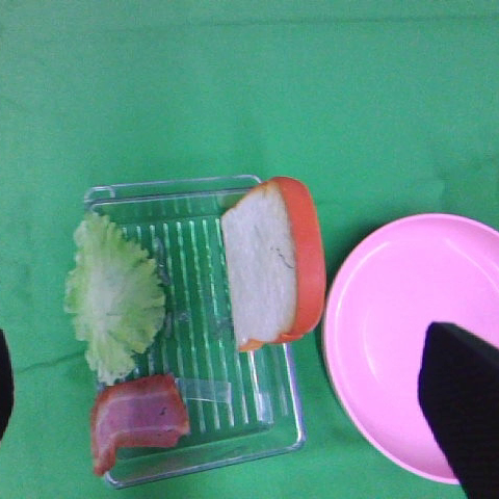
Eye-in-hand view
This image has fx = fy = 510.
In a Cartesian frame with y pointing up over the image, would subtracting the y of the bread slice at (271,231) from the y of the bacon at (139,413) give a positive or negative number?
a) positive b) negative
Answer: b
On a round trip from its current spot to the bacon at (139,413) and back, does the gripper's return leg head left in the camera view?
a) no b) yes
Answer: a
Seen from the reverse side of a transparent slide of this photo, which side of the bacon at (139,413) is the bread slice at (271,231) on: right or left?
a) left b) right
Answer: a
